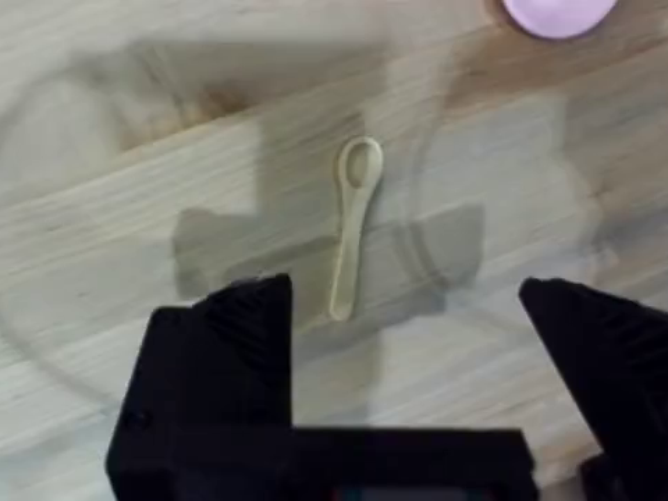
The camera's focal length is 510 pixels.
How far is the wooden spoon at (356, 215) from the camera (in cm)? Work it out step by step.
True span: about 10.6 cm
Opposite edges: (352, 311), (361, 136)
Apparent span = sqrt((361 - 352)^2 + (311 - 136)^2) = 175 px
Depth = focal length * true span / apparent span = 510 * 10.6 / 175 = 30.9 cm
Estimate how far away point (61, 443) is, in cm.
30.9
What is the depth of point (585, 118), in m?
0.311
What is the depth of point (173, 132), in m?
0.276
